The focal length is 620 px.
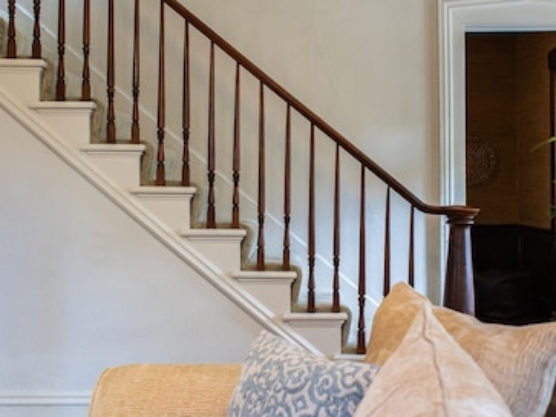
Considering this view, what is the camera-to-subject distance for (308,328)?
9.85 ft

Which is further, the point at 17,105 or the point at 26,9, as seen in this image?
the point at 26,9

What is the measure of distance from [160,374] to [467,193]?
491 centimetres

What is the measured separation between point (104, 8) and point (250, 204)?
1491 mm

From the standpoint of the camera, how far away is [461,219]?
2634 millimetres

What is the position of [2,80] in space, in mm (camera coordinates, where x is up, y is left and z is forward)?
(612, 1307, 3029)

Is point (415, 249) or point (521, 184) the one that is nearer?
point (415, 249)

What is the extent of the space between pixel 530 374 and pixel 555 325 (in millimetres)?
111

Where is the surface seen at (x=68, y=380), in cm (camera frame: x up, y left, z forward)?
(-82, 100, 311)

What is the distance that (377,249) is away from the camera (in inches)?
148

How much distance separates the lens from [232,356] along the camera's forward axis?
304cm

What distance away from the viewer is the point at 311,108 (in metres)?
3.73

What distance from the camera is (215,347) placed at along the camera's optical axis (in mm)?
3042

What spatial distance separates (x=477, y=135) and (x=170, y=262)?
413cm

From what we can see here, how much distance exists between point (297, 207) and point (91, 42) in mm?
1601

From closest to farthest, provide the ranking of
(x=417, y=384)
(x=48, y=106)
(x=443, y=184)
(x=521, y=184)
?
(x=417, y=384), (x=48, y=106), (x=443, y=184), (x=521, y=184)

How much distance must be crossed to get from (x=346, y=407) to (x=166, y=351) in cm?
208

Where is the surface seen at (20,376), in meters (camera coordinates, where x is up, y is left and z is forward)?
(-0.80, 1.23, 3.13)

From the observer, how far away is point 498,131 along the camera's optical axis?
6.12 m

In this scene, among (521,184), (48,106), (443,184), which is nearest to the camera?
(48,106)

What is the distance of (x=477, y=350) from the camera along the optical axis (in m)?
1.22

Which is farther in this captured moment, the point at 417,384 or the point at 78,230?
the point at 78,230

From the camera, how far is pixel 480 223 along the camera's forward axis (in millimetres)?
6030
